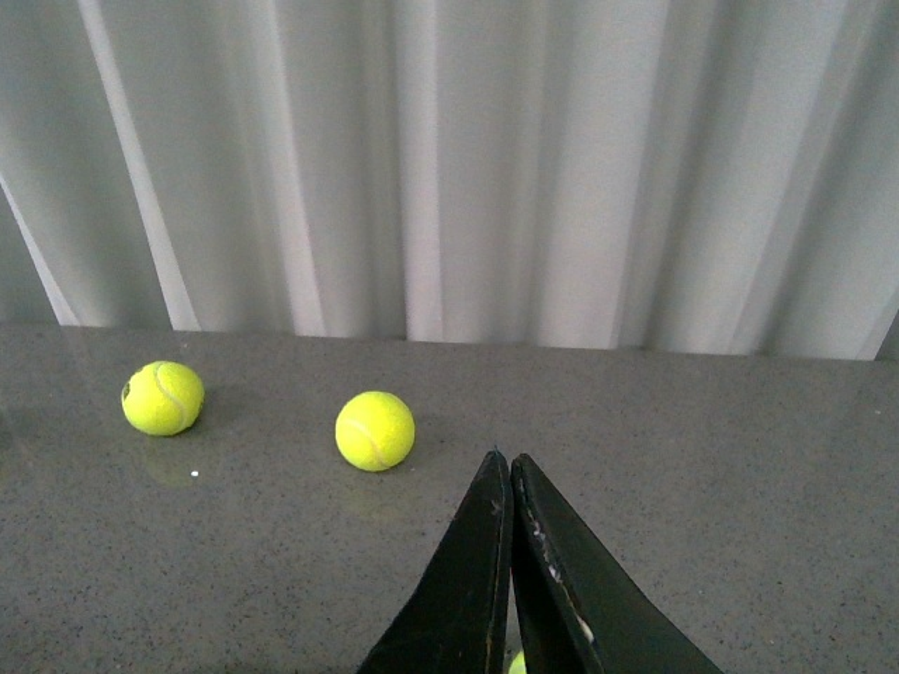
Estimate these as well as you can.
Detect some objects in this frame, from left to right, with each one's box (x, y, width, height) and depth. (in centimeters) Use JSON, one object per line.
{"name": "yellow tennis ball", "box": [121, 361, 83, 74], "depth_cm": 50.2}
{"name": "yellow tennis ball", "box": [336, 392, 78, 80], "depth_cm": 46.5}

